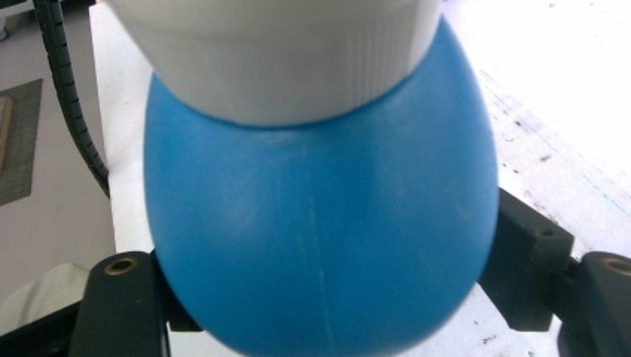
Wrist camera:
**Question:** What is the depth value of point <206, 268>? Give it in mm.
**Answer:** I'd estimate 61 mm.

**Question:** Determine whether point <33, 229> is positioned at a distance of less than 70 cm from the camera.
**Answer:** No

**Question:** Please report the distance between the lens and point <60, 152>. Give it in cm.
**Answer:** It's roughly 111 cm from the lens.

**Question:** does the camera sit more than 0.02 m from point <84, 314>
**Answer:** Yes

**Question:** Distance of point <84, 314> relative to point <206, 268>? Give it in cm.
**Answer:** Approximately 2 cm.

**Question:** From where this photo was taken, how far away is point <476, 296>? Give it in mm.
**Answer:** 181 mm or so.

